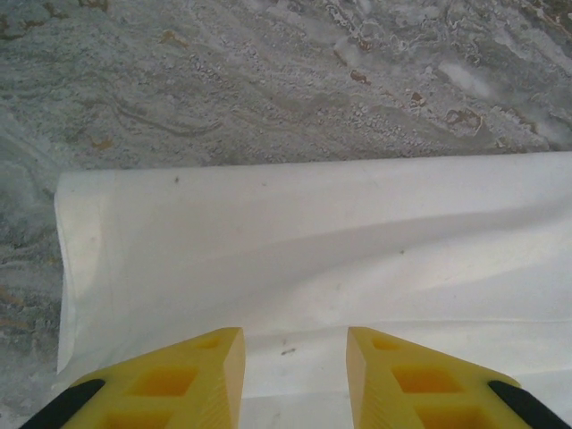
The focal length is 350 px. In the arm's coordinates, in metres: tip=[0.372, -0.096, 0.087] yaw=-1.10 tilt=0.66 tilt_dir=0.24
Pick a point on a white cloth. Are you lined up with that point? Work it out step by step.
White cloth: pixel (443, 254)
Where the gripper would land if lowered vertically: (271, 322)
Gap right in the image ≈ 0.089 m
Gap up in the image ≈ 0.031 m
Image right, in the arm's axes = (cos(yaw), sin(yaw)) = (cos(-1.10), sin(-1.10)) = (0.454, -0.891)
Image up, in the arm's axes = (-sin(yaw), cos(yaw)) = (0.891, 0.454)
Move = gap right · image right + gap up · image up = 0.089 · (0.454, -0.891) + 0.031 · (0.891, 0.454) = (0.068, -0.065) m
Goal = tip + move = (0.372, -0.096) + (0.068, -0.065) = (0.440, -0.161) m
Distance to move = √(0.068² + (-0.065)²) = 0.094 m
Lined up (within 0.02 m)? 0.094 ≥ 0.02, so no
